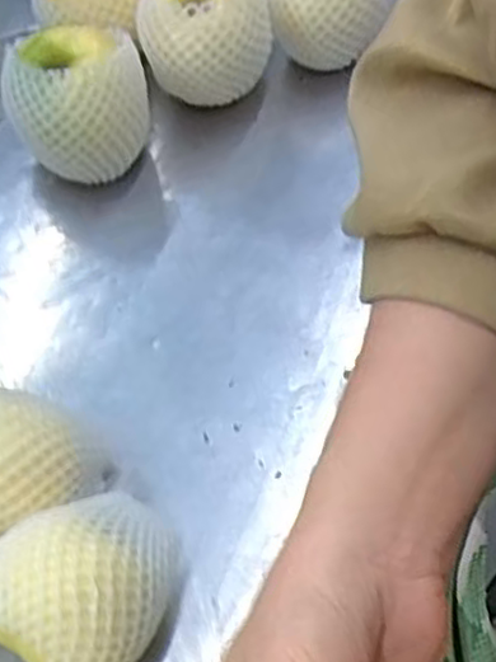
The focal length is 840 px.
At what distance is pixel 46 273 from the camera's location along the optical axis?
1.939 feet

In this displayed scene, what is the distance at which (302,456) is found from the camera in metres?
0.51

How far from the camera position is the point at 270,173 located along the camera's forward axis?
0.65 m

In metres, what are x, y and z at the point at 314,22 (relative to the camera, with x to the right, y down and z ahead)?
(0.048, -0.225, 0.672)

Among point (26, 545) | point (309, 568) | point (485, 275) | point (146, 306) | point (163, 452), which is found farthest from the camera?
point (146, 306)

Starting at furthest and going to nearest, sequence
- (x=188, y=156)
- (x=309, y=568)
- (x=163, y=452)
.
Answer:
1. (x=188, y=156)
2. (x=163, y=452)
3. (x=309, y=568)

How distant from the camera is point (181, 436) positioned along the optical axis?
1.726ft

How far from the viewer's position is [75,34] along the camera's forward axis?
59.6 cm

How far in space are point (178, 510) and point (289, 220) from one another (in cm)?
23.1

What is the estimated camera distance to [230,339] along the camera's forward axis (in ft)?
1.85

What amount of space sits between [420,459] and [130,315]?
0.34m

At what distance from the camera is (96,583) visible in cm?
38.7

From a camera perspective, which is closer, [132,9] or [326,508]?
[326,508]

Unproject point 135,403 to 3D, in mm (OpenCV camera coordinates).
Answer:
(-73, 47, 538)

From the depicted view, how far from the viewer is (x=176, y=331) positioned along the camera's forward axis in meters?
0.57

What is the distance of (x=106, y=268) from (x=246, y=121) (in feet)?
0.57

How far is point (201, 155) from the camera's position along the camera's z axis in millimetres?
663

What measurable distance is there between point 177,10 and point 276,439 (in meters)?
0.31

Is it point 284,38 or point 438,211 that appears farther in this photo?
point 284,38

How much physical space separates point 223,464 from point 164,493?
0.04 metres

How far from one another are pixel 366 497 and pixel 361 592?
31mm

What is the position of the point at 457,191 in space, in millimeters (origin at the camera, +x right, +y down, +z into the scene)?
(69, -45, 293)

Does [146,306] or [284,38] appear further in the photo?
[284,38]
